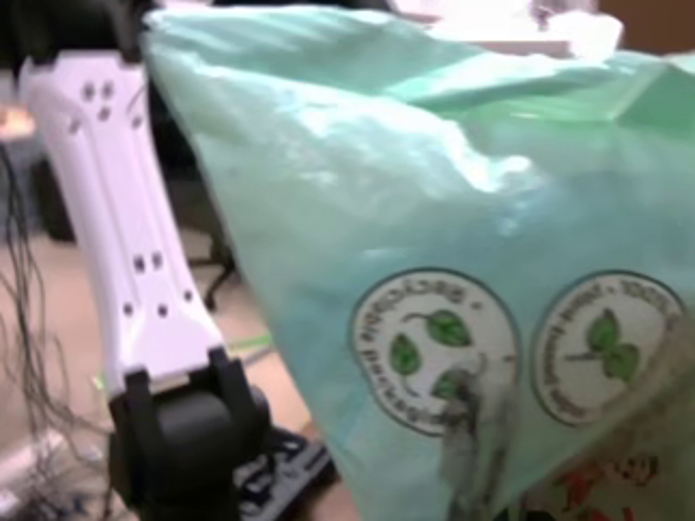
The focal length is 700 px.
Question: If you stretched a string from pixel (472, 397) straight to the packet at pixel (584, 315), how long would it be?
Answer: ~13 millimeters

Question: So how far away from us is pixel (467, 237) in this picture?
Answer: It's about 63 millimeters away.

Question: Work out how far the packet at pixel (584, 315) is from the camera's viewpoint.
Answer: Looks like 64 millimeters.

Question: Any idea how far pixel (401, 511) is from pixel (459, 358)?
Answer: Approximately 17 millimeters.

